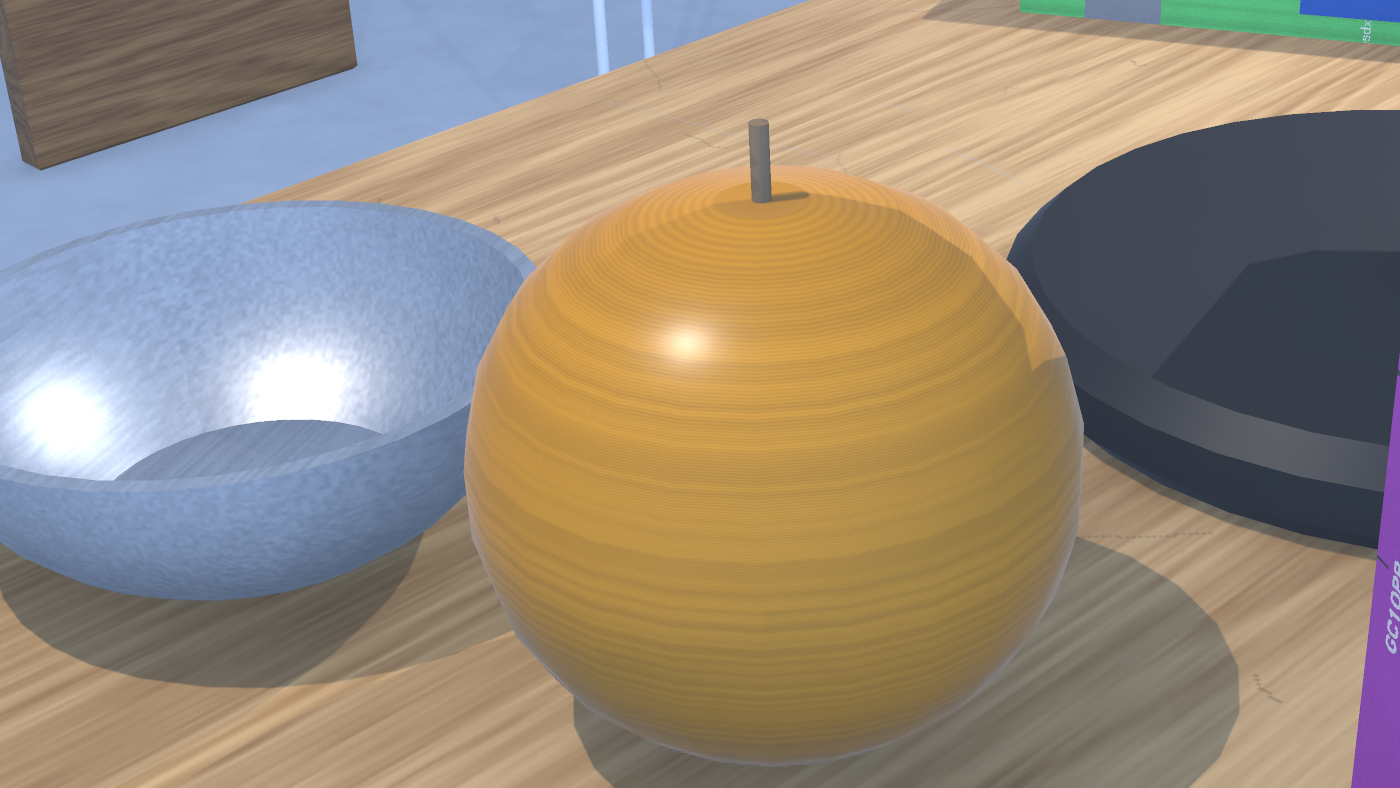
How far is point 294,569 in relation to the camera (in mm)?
309

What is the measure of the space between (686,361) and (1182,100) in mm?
281

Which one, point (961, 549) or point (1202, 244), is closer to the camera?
point (961, 549)

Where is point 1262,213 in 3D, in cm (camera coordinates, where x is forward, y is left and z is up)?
(39.4, -10.3, 3.3)

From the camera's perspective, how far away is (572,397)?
0.254 meters

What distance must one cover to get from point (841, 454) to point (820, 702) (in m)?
0.032

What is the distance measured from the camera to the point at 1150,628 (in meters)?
0.311

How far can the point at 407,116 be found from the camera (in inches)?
89.50

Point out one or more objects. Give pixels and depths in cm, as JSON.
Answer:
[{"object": "bowl", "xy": [242, 390], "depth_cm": 37.6}]

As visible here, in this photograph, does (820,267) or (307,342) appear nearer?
(820,267)

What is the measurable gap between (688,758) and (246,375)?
128 millimetres

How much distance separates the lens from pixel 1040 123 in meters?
0.489

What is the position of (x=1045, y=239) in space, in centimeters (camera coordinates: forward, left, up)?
(38.9, -6.3, 2.8)

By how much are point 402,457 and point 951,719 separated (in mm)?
85

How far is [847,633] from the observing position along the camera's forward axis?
0.818 feet

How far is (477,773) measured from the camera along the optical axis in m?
0.289

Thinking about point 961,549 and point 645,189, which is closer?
point 961,549

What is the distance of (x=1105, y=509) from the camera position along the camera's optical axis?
340 millimetres
